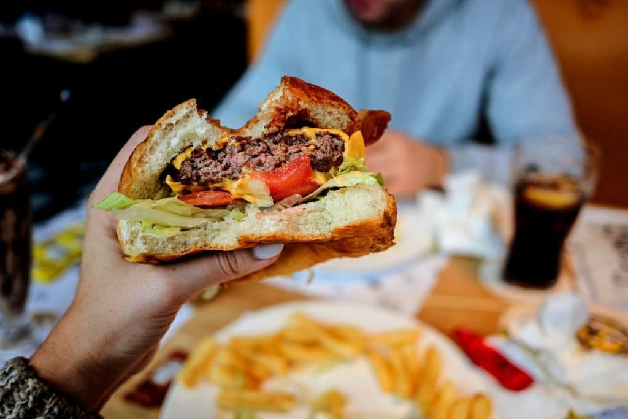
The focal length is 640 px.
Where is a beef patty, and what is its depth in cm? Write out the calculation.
Position in the image: (260, 157)
Opposite edges: (181, 168), (344, 145)
Apparent size = √((344 − 181)² + (168 − 145)²) = 165 px
Real size ≈ 6.7 cm
Depth = focal length × real size ÷ apparent size = 640 × 6.7 ÷ 165 = 26.0 cm
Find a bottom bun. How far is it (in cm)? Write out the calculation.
Position in the image: (287, 226)
Opposite edges: (123, 251), (396, 218)
Apparent size = √((396 − 123)² + (251 − 218)²) = 275 px
Real size ≈ 10.5 cm
Depth = focal length × real size ÷ apparent size = 640 × 10.5 ÷ 275 = 24.4 cm
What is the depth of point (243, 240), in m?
0.242
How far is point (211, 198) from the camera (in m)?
0.251
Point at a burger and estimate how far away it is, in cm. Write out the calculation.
Position in the image: (256, 182)
Opposite edges: (98, 205), (379, 175)
Apparent size = √((379 − 98)² + (205 − 175)²) = 283 px
Real size ≈ 11.1 cm
Depth = focal length × real size ÷ apparent size = 640 × 11.1 ÷ 283 = 25.1 cm
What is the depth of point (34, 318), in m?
0.370
